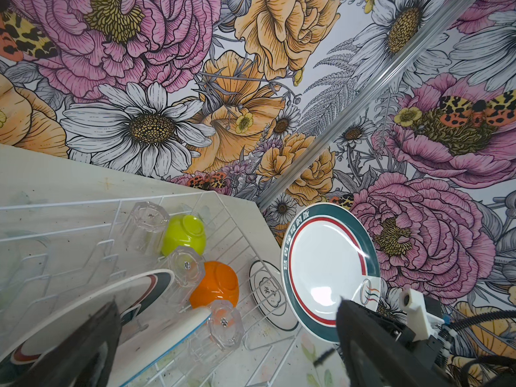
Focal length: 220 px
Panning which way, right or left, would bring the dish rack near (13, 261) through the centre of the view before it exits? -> left
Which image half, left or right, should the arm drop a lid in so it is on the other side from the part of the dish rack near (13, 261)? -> right
